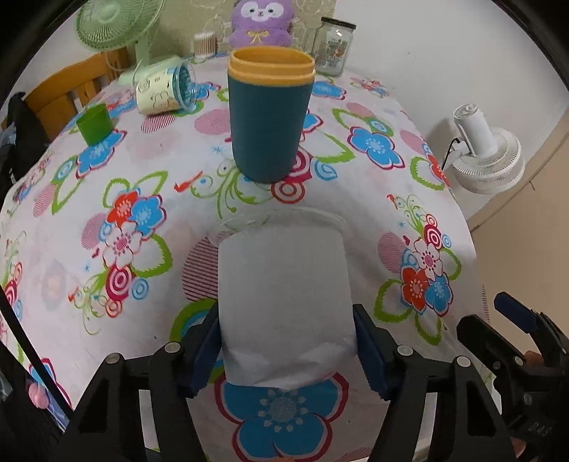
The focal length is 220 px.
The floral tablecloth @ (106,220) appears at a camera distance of 5.9 in.
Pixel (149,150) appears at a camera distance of 7.5 in.
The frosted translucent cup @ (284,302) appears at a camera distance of 3.5 in.
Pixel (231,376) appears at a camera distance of 3.5 in.
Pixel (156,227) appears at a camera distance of 6.1 in.
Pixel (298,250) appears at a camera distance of 3.7 in.
